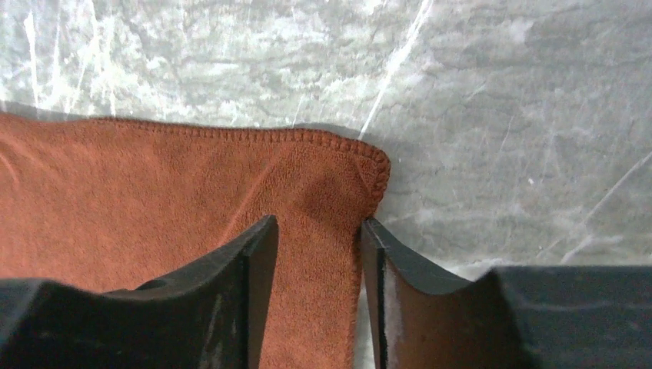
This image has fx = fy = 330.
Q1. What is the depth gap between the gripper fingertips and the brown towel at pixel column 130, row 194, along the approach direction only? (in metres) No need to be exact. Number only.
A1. 0.04

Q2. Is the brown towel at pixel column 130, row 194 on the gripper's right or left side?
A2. left

